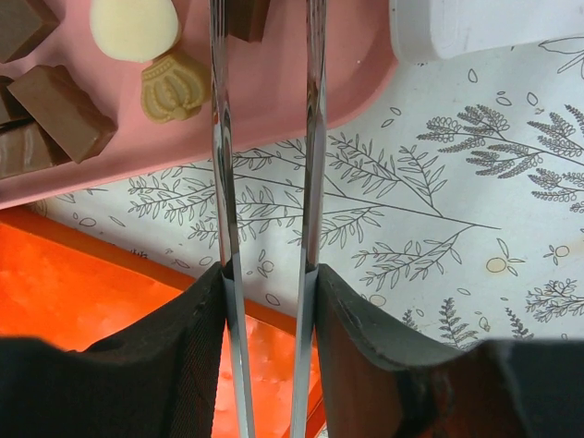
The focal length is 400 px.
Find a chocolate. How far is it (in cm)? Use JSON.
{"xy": [61, 107], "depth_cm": 14.7}
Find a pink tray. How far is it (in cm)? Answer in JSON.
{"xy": [148, 147], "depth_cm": 16.8}
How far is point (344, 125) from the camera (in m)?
0.161
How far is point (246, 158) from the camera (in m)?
0.171
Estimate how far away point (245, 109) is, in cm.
15.8
